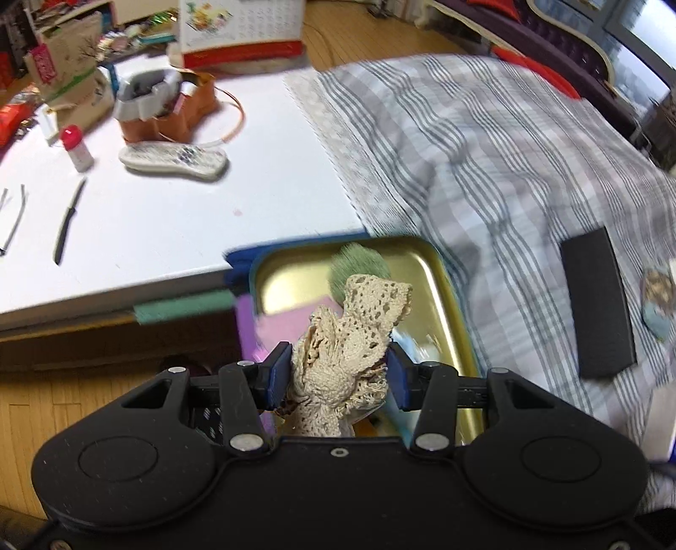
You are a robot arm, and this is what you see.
| the spot at x=126, y=320 depth value (millimeters) | 343 |
| bunched cream crochet doily visible | Y. |
| pixel of the striped bedspread | x=485, y=148 |
| gold tin tray (x, y) | x=444, y=296 |
| the spot at x=217, y=86 depth value (millimeters) | 496 |
